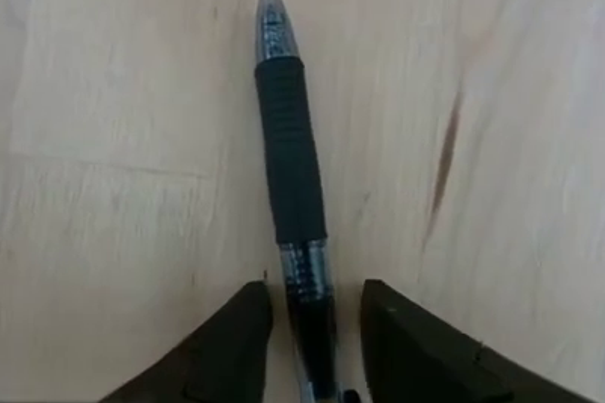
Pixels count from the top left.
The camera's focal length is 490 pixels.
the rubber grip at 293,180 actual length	0.031 m.
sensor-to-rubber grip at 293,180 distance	0.083 m.
